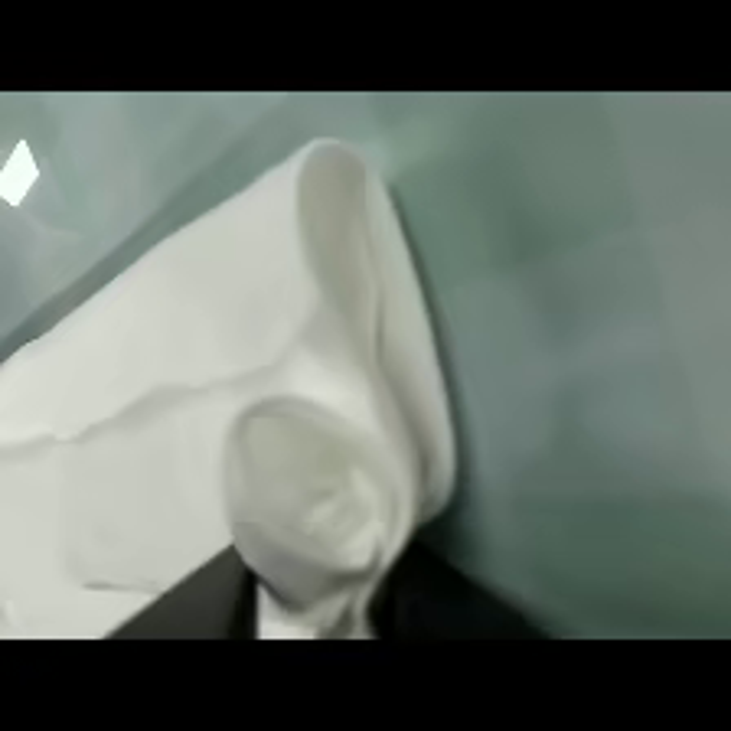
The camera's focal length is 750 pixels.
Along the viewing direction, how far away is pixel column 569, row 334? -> 13.0 cm
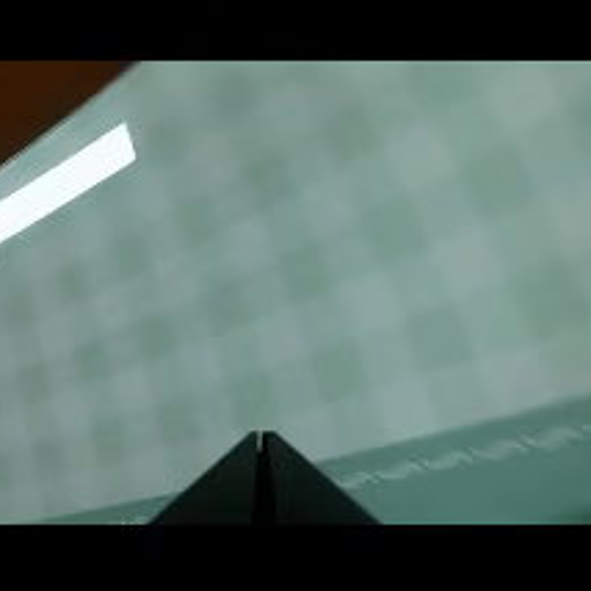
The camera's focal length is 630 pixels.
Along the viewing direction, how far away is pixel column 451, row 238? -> 45.6 cm
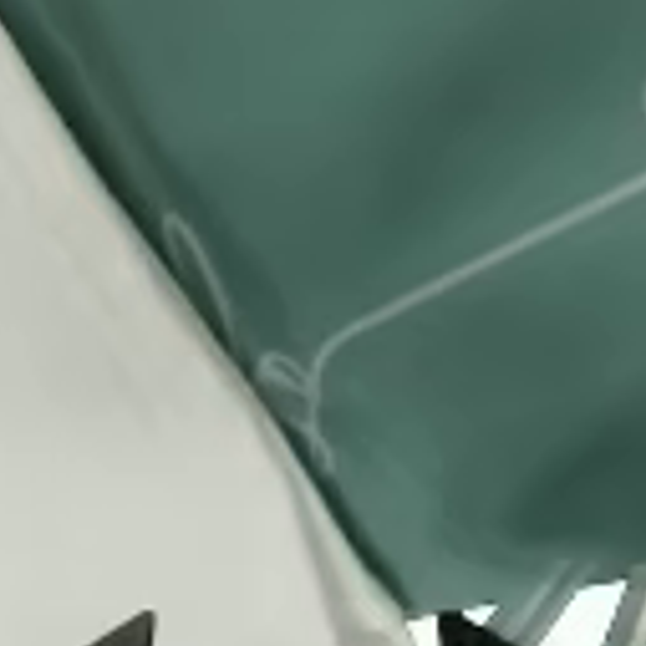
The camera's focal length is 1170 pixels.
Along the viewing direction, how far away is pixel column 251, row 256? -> 17.5 cm
